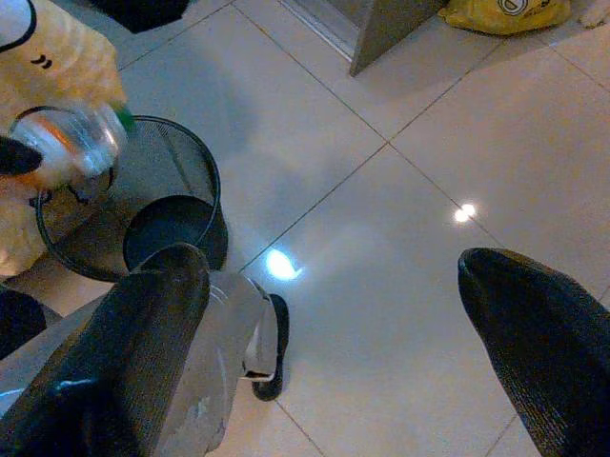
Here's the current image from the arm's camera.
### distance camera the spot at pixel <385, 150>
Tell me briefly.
The camera is 83.8 centimeters from the spot at pixel <385, 150>.

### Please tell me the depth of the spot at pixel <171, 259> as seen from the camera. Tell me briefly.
It's roughly 9.0 centimeters from the lens.

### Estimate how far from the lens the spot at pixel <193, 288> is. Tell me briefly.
Somewhere near 9.1 centimeters.

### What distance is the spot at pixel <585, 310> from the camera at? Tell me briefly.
Depth: 6.7 centimeters.

